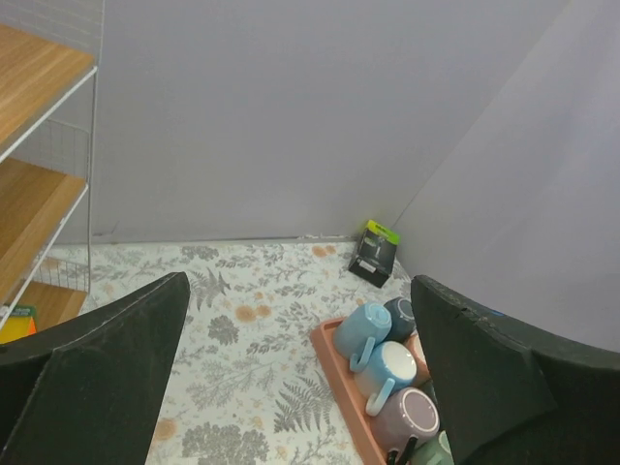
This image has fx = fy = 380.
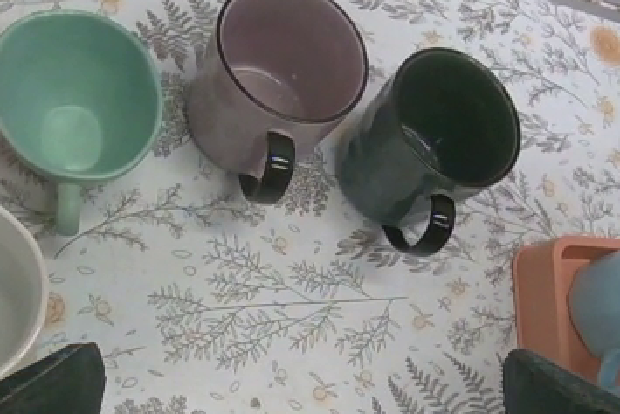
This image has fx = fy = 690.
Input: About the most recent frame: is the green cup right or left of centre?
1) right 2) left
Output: 2
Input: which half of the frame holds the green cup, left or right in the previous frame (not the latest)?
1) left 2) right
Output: 2
